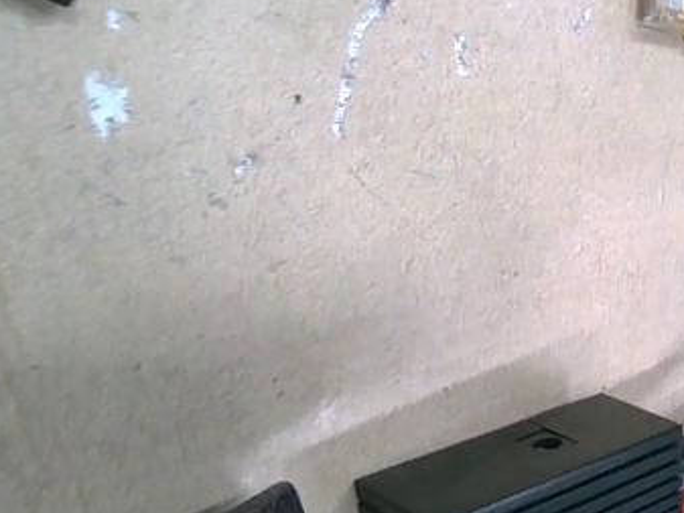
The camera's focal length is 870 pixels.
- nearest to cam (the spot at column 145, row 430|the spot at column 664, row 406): The spot at column 145, row 430
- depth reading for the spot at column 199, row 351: 6.0 inches
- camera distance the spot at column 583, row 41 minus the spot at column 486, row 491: 1.6 inches
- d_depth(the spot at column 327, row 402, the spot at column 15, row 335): 1.2 inches
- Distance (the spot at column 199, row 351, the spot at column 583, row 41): 4.4 inches
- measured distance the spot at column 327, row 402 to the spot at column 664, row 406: 4.3 inches
